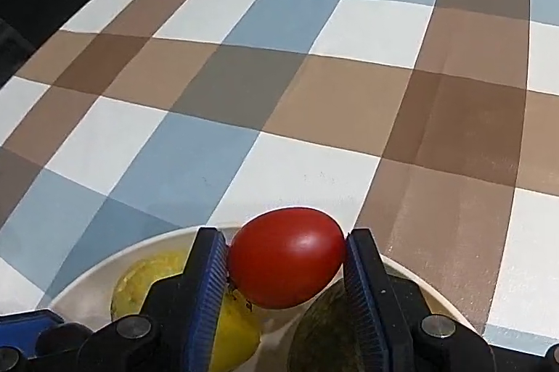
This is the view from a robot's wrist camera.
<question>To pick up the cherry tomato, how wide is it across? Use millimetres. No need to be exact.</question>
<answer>34 mm</answer>
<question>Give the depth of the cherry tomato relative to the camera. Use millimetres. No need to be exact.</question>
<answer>115 mm</answer>
